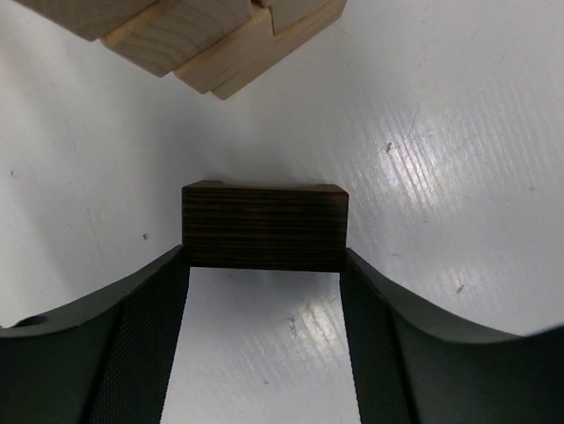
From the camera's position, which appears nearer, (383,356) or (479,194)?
(383,356)

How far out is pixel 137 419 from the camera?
9.7 centimetres

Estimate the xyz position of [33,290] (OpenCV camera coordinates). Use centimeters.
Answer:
(-11.5, 3.6, 16.9)

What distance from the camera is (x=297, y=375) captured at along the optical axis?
6.86 inches

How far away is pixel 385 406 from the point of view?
86 millimetres

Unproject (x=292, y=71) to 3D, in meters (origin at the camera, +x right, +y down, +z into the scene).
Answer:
(0.004, -0.058, 0.152)

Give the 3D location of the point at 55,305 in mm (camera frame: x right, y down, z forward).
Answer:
(-105, 43, 170)

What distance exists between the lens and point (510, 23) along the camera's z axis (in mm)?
149

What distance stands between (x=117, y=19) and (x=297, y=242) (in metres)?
0.09

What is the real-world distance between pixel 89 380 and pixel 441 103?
15.4cm

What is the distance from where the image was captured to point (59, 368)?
63mm

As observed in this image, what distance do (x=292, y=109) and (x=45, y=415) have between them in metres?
0.13

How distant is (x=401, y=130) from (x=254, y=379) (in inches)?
5.15

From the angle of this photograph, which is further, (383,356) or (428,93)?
(428,93)

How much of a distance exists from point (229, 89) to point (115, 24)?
0.08 meters

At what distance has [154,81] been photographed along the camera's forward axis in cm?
15.3

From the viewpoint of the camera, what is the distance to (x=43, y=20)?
15.0cm

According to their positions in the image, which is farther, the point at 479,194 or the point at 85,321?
the point at 479,194

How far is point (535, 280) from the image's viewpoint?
0.17 m

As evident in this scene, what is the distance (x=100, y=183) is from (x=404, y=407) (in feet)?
0.47

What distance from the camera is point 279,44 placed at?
128mm
